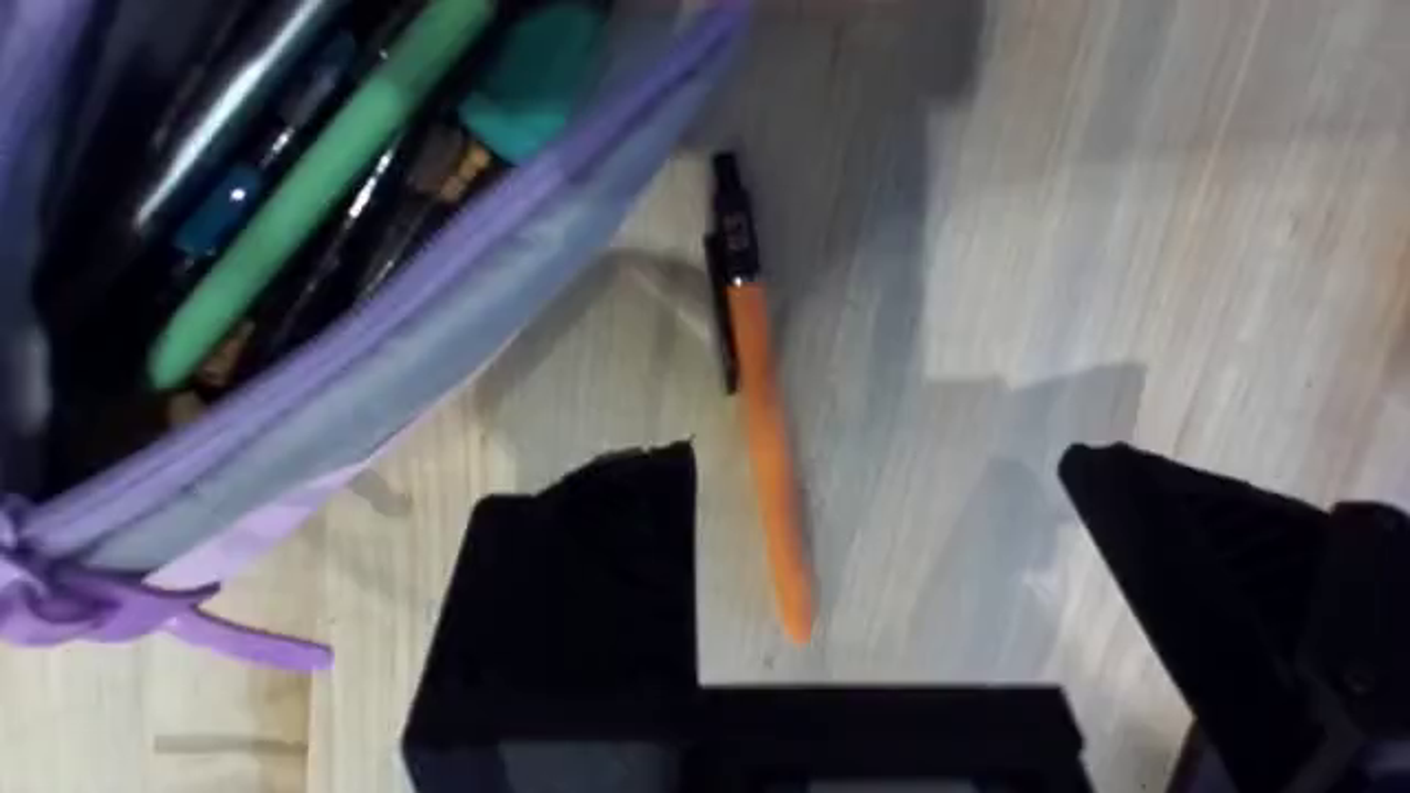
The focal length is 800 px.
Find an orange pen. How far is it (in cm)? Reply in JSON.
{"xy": [732, 250], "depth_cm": 21.0}
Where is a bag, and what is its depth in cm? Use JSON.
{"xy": [120, 553], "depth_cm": 13.4}
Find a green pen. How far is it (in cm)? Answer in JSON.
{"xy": [375, 98], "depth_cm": 15.9}
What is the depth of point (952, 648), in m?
0.26
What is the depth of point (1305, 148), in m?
0.22
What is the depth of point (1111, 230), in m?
0.22
